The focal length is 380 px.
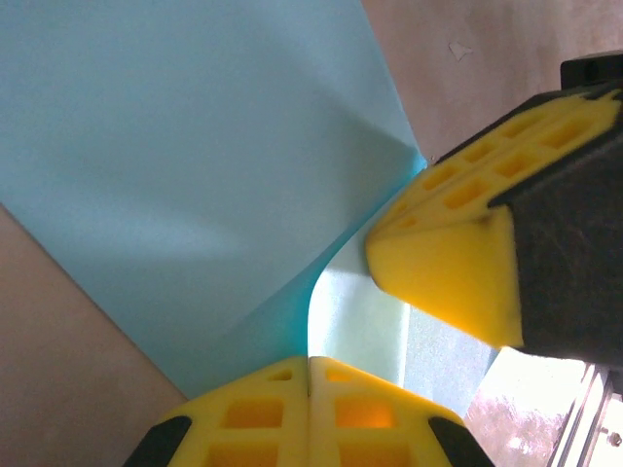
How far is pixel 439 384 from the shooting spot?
13.7cm

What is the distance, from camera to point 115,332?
6.9cm

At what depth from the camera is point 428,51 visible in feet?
0.419

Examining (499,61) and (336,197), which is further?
(499,61)

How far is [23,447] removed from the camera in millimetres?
61

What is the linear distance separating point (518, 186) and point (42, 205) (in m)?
0.086

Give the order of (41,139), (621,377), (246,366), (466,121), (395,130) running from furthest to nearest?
(621,377) → (466,121) → (395,130) → (246,366) → (41,139)

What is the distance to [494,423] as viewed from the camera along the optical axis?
0.545 feet

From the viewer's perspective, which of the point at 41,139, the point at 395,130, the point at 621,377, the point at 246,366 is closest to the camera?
the point at 41,139

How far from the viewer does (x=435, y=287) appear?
0.091 m

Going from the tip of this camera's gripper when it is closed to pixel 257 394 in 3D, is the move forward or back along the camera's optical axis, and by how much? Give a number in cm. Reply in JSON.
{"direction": "back", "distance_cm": 2.1}

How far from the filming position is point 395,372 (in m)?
0.121

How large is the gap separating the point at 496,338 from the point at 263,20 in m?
0.088

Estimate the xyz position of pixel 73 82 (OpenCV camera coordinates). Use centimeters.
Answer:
(-3.9, -2.6, 6.4)

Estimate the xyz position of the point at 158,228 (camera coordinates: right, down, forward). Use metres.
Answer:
(-0.028, -0.002, 0.074)

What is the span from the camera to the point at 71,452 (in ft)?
0.214

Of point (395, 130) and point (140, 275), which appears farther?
point (395, 130)

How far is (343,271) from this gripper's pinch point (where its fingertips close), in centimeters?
2.9

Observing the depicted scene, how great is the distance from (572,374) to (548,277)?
204 mm

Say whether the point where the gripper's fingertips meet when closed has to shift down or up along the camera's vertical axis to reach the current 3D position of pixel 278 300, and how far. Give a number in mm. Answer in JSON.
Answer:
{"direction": "up", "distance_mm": 19}

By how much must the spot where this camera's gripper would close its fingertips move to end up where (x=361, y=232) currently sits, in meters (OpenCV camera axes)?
(0.015, -0.036, 0.016)

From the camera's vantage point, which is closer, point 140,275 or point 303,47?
point 140,275

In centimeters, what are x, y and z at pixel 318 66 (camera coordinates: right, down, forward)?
(0.4, -4.4, 9.8)

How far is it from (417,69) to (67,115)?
0.338 ft

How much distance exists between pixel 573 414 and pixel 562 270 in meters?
0.220

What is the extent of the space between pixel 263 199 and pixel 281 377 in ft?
0.129

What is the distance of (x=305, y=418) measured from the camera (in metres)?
0.064
